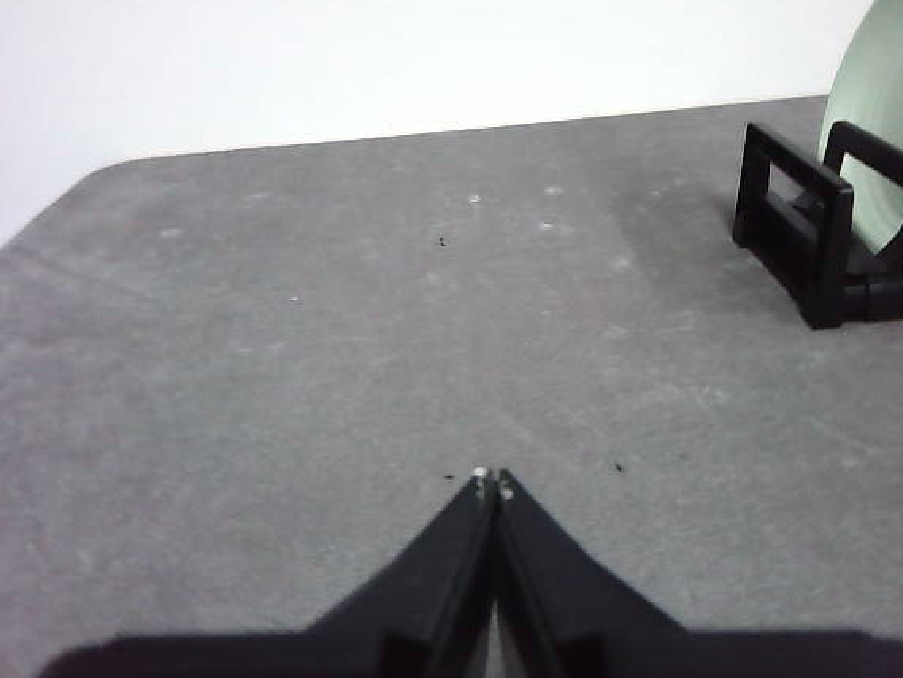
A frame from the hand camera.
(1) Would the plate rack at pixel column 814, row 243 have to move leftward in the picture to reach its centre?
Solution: yes
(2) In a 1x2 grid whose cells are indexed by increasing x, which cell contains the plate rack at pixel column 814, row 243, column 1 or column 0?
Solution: column 1
